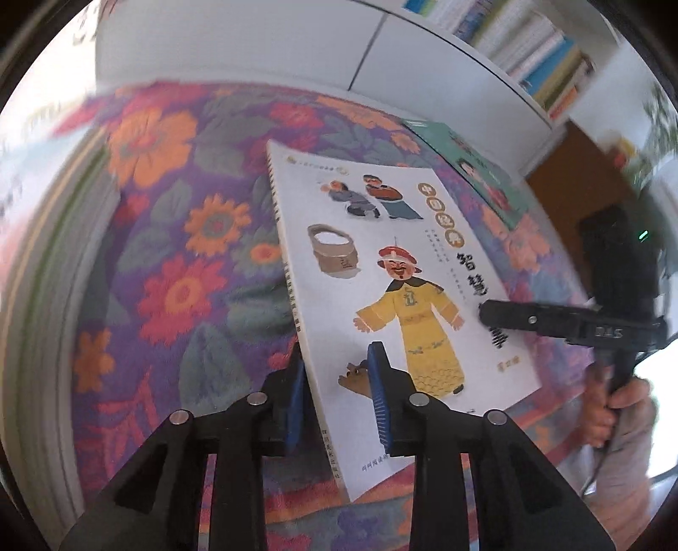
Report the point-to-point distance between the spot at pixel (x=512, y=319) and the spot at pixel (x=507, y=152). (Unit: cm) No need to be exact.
approximately 56 centimeters

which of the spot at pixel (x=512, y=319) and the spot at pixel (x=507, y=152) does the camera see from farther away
the spot at pixel (x=507, y=152)

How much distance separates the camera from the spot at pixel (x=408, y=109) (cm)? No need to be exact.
approximately 42 centimeters

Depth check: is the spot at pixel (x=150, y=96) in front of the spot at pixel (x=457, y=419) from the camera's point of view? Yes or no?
no

